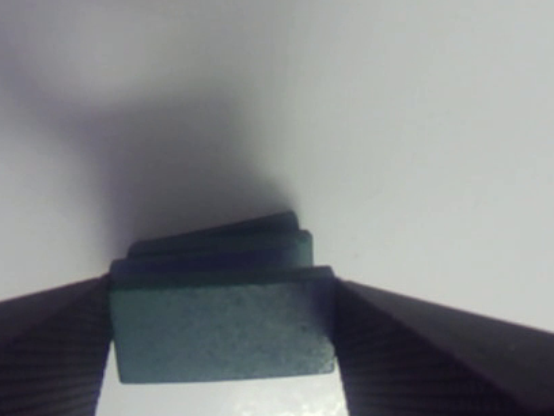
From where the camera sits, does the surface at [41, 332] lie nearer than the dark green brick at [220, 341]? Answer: Yes
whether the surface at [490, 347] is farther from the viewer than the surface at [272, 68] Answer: No
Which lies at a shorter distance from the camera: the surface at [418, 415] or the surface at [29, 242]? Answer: The surface at [418, 415] is the nearer one.
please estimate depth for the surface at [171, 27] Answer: The camera is 14.5 cm from the surface at [171, 27].
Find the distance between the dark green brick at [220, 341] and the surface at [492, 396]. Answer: Around 7.8 cm, point to point.
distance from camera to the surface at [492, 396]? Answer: The depth is 6.9 cm.
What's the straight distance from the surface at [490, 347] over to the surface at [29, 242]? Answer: roughly 11.6 cm
